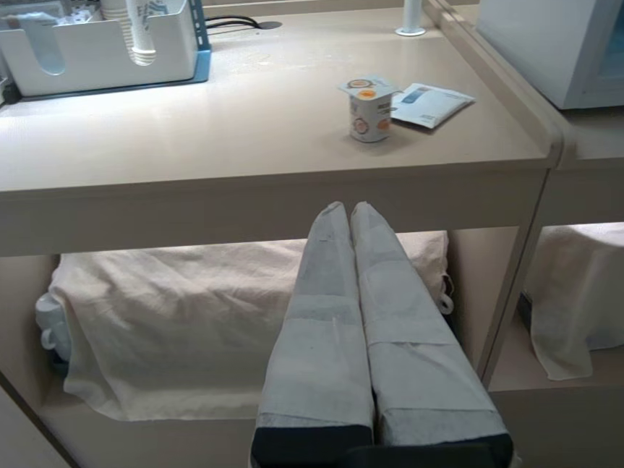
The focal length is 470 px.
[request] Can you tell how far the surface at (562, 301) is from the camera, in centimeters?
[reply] 87.8 centimeters
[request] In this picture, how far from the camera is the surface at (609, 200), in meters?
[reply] 0.587 meters
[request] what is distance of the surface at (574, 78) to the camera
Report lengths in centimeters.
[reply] 57.5 centimeters
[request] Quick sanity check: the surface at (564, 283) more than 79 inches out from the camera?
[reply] no
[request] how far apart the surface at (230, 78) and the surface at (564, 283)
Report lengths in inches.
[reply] 27.8 inches
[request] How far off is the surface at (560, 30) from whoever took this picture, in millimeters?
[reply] 590 millimeters
